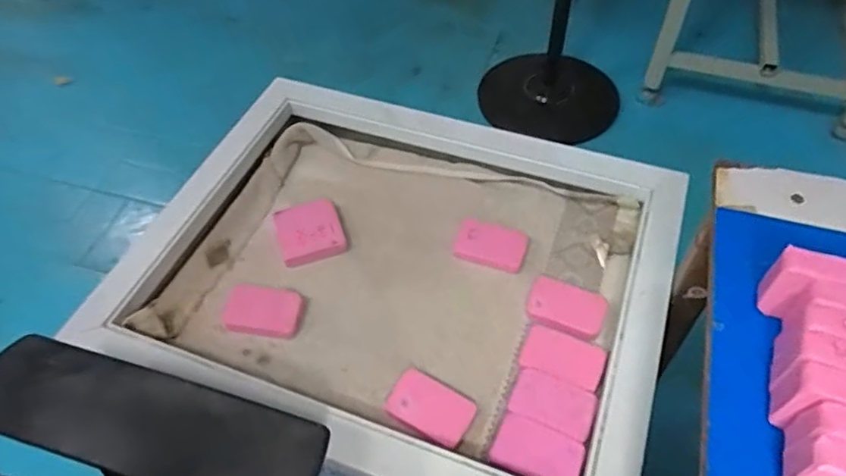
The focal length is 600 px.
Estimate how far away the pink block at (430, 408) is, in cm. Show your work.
Endpoints: (393, 386), (468, 429)
Physical size ≈ 7.5 cm
Apparent size = √((468 - 393)² + (429 - 386)²) = 86 px
Distance = focal length × physical size / apparent size = 600 × 7.5 / 86 = 52.3 cm
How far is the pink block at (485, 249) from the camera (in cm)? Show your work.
Endpoints: (457, 234), (526, 254)
Physical size ≈ 7.6 cm
Apparent size = √((526 - 457)² + (254 - 234)²) = 72 px
Distance = focal length × physical size / apparent size = 600 × 7.6 / 72 = 63.3 cm
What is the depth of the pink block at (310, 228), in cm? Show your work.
Endpoints: (277, 241), (341, 223)
Physical size ≈ 7.2 cm
Apparent size = √((341 - 277)² + (241 - 223)²) = 66 px
Distance = focal length × physical size / apparent size = 600 × 7.2 / 66 = 65.5 cm
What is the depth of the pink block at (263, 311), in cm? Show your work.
Endpoints: (224, 306), (301, 316)
Physical size ≈ 7.6 cm
Apparent size = √((301 - 224)² + (316 - 306)²) = 78 px
Distance = focal length × physical size / apparent size = 600 × 7.6 / 78 = 58.5 cm
